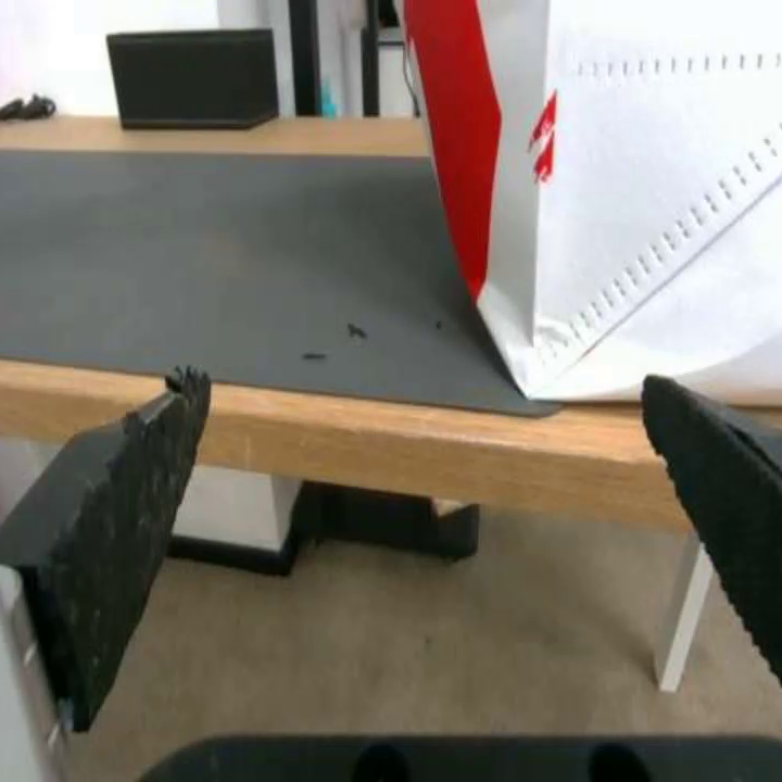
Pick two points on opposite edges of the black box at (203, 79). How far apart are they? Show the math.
True size: about 22.7 cm
Opposite edges: (114, 81), (275, 78)
Size in pixels = sqrt((275 - 114)^2 + (81 - 78)^2) = 161 px
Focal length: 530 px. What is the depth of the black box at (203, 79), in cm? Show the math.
Depth = focal length * true size / size in pixels = 530 * 22.7 / 161 = 74.7 cm
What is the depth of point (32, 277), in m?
0.35
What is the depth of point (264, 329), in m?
0.28
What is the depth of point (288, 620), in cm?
109.9
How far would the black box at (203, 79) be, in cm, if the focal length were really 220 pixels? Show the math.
Depth = focal length * true size / size in pixels = 220 * 22.7 / 161 = 31.0 cm
